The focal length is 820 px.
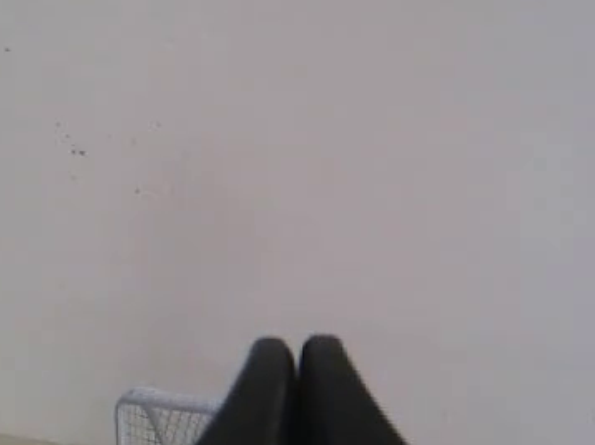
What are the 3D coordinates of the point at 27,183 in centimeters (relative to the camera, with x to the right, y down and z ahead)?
(-28.6, -4.2, 87.2)

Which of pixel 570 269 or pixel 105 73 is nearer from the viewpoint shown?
pixel 570 269

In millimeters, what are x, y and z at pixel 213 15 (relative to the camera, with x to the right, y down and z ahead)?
(-78, -192, 750)

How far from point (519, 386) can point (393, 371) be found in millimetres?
112

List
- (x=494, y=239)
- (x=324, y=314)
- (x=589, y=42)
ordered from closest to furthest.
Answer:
(x=589, y=42), (x=494, y=239), (x=324, y=314)

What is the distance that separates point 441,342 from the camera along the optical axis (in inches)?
29.02

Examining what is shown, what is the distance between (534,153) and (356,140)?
15.3 centimetres

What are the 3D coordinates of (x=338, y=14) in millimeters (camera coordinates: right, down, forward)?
(36, -182, 705)

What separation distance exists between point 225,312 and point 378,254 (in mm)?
173

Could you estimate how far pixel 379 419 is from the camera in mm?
95

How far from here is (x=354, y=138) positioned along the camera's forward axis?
0.72 meters

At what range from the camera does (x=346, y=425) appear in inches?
3.60

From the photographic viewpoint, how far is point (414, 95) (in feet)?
2.28

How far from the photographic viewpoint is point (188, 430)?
0.80 meters

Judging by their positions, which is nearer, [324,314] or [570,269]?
[570,269]

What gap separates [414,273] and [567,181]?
15.4cm

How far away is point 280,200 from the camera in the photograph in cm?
76.6

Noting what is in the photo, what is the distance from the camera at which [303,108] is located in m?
0.74

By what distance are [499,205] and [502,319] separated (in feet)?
0.33

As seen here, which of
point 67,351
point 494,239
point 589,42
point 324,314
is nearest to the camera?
point 589,42

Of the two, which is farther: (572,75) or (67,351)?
(67,351)

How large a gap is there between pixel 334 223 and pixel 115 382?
12.40 inches

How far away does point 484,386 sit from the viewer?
0.73 meters
